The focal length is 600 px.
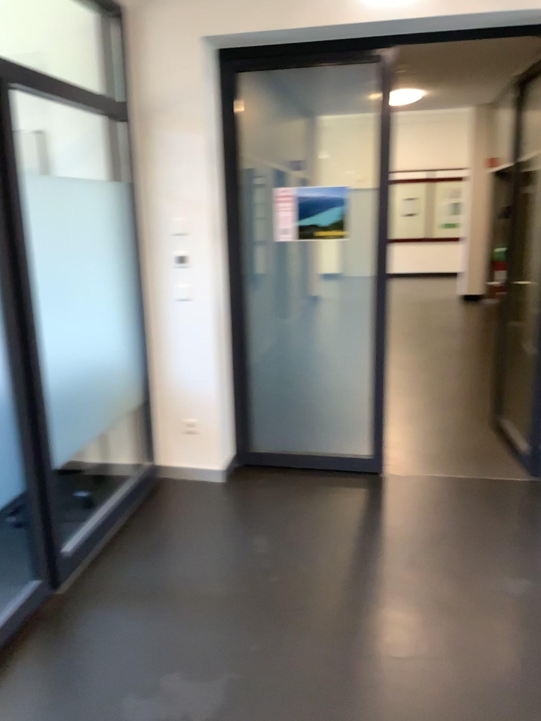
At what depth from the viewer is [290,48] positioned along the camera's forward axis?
3113 millimetres

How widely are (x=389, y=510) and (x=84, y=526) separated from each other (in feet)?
5.16

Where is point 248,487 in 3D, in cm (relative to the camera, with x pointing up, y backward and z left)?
(-79, -357, 13)

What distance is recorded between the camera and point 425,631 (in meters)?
2.30

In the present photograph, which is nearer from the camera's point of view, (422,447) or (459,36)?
(459,36)

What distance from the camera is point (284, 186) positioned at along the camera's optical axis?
3.47 m

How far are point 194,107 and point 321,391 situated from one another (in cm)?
179

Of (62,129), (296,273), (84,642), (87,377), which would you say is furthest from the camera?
(296,273)

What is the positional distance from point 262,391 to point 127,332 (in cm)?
90

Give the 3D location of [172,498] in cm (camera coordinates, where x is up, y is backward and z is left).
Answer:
(-83, -343, 55)

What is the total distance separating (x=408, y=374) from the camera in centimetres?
358

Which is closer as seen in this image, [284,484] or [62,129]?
[62,129]

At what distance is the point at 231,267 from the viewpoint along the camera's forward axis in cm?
358

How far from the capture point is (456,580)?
2592 mm

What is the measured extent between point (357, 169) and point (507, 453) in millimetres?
2023

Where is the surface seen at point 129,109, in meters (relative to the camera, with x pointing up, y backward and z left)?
(1.30, -3.24, 0.75)

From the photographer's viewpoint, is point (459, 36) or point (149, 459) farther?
point (149, 459)

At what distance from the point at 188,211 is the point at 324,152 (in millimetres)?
826

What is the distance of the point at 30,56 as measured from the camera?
3.21 meters

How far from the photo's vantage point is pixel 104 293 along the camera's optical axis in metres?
3.16

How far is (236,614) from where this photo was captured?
7.96 ft

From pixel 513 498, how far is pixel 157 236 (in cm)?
242

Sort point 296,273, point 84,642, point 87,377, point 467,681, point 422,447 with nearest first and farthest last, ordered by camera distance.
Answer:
point 467,681 → point 84,642 → point 87,377 → point 296,273 → point 422,447
